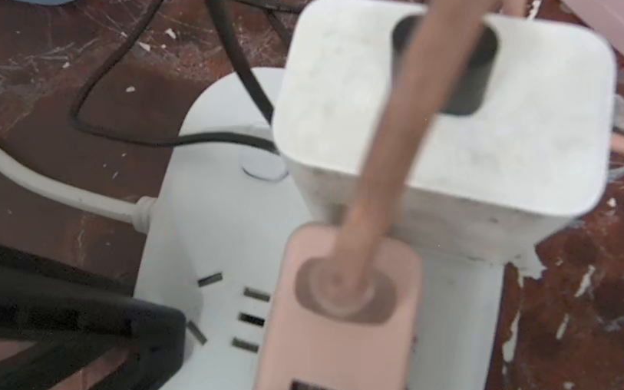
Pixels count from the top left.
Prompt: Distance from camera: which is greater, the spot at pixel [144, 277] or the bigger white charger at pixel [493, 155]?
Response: the spot at pixel [144, 277]

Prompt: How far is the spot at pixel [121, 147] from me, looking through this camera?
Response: 19.1 cm

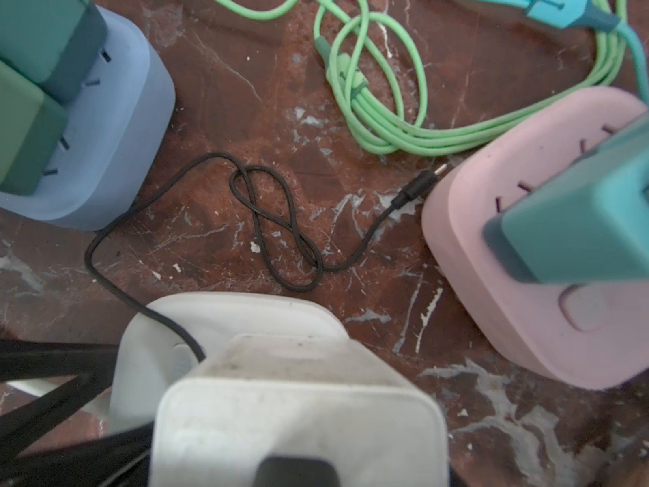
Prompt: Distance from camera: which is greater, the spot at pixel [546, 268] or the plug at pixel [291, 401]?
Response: the spot at pixel [546, 268]

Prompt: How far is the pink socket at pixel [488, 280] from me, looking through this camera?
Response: 11.7 cm

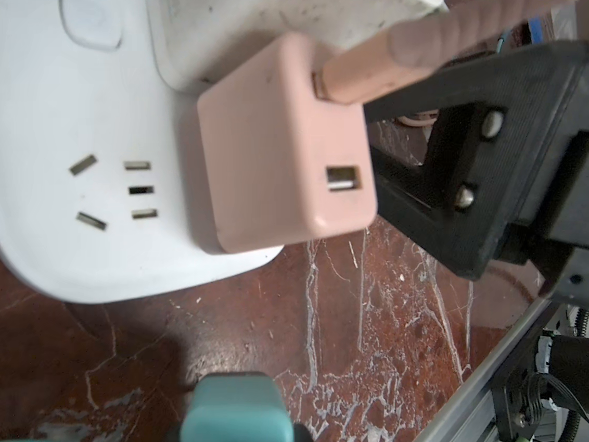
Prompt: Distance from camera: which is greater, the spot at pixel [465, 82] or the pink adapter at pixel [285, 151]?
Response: the spot at pixel [465, 82]

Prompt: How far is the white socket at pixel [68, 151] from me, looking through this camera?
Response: 8.2 cm

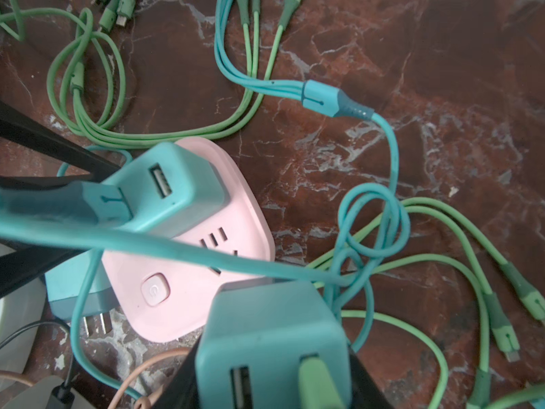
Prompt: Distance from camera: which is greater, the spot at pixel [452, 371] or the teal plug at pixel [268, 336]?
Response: the spot at pixel [452, 371]

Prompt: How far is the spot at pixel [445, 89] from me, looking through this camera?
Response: 14.9 cm

